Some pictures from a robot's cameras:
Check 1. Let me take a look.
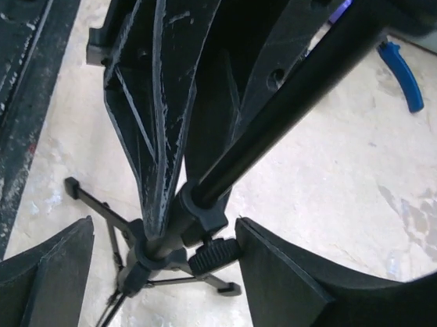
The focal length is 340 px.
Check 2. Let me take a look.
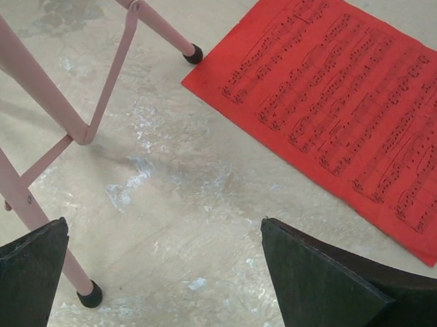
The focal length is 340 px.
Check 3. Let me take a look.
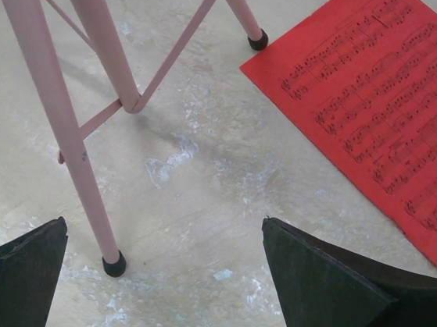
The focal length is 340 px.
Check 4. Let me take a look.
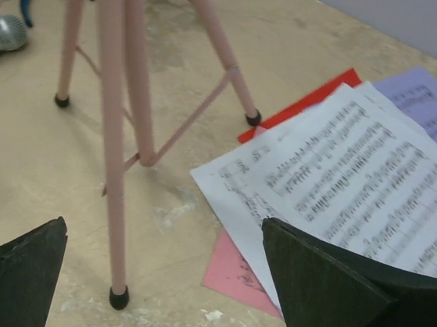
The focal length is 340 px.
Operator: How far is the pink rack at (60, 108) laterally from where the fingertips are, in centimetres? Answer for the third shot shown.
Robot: 4.9 cm to the left
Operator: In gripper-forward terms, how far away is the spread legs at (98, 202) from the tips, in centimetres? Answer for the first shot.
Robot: about 10.0 cm
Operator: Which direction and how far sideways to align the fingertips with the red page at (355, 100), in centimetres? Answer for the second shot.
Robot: 20.1 cm to the right
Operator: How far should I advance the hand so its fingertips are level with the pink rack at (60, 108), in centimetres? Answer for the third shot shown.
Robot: about 4.8 cm
